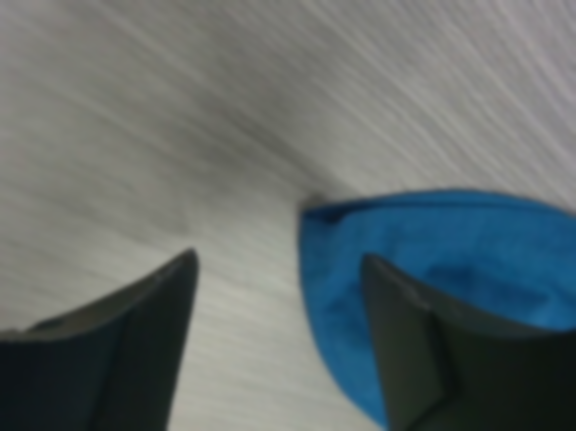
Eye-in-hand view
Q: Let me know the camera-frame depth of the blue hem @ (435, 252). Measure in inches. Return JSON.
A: {"estimate_in": 7.7}
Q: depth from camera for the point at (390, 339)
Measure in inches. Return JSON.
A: {"estimate_in": 4.4}
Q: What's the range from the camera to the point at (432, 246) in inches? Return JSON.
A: {"estimate_in": 7.5}
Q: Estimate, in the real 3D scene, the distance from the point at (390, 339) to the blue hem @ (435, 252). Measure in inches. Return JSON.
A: {"estimate_in": 3.9}
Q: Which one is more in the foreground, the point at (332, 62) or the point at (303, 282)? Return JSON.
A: {"estimate": "point at (332, 62)"}
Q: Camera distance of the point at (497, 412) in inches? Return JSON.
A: {"estimate_in": 2.4}
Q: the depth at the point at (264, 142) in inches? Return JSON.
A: {"estimate_in": 5.8}
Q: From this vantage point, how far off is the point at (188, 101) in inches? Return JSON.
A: {"estimate_in": 5.3}
